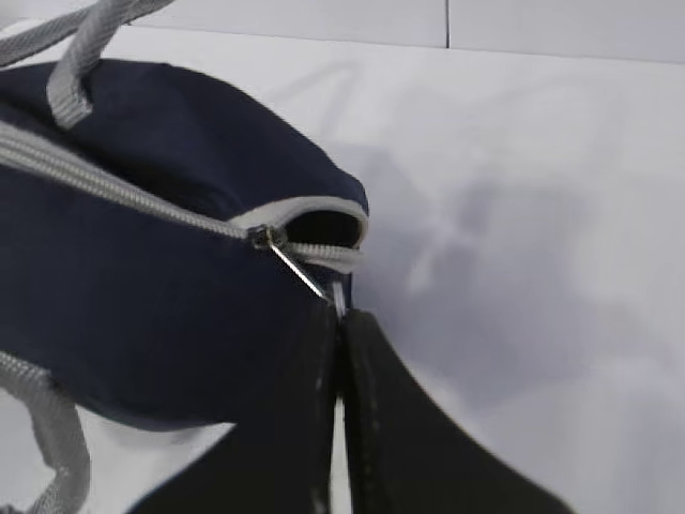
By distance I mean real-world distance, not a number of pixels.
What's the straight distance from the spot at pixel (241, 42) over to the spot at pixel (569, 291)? 42.3cm
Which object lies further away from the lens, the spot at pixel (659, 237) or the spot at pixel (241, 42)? the spot at pixel (241, 42)
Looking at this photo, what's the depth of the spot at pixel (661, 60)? 41.7cm
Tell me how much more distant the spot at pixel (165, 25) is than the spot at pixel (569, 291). 29.5cm
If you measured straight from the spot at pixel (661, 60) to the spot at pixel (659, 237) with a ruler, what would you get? 17.6cm
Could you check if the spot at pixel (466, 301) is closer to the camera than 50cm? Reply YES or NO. YES
